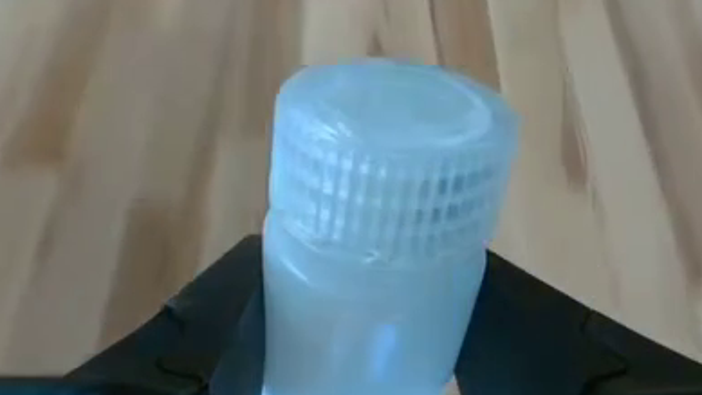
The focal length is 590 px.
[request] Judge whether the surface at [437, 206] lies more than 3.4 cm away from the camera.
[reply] yes
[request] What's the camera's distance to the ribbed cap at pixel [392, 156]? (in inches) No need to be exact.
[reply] 3 in
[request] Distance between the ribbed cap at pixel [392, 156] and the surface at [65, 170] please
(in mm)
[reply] 302 mm
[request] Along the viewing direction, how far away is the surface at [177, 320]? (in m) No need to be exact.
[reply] 0.07 m
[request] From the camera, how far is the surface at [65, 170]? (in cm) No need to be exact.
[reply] 32 cm
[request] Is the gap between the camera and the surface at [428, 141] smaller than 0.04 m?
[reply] no
